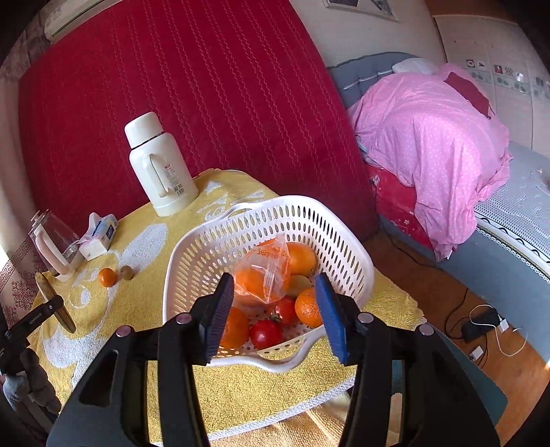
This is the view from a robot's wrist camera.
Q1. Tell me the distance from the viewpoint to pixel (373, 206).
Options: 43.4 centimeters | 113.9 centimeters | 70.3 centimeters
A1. 113.9 centimeters

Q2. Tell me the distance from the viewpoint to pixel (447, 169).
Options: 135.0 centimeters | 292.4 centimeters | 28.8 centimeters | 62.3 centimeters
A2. 62.3 centimeters

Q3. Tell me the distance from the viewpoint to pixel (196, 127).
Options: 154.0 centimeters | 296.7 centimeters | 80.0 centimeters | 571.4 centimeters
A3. 80.0 centimeters

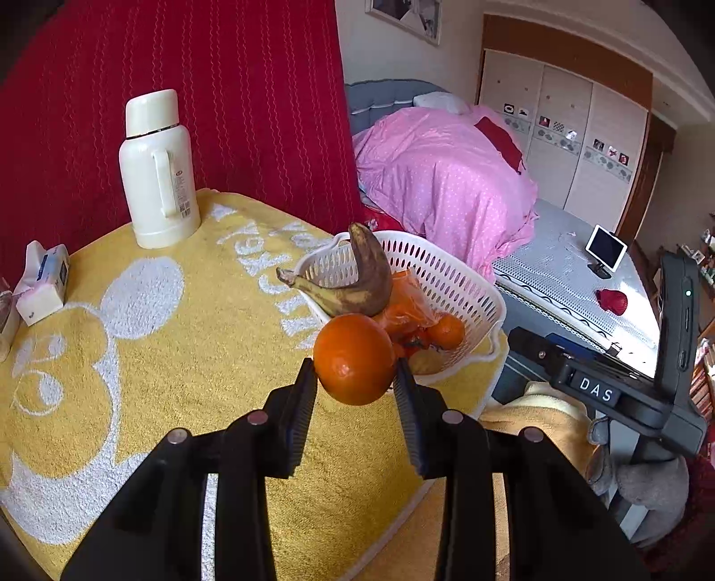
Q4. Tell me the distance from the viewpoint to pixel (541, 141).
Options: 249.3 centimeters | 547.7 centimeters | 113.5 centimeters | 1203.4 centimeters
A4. 249.3 centimeters

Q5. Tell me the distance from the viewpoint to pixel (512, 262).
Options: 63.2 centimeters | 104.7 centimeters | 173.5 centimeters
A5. 104.7 centimeters

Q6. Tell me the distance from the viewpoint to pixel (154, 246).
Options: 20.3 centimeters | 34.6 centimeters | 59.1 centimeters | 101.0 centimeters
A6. 34.6 centimeters

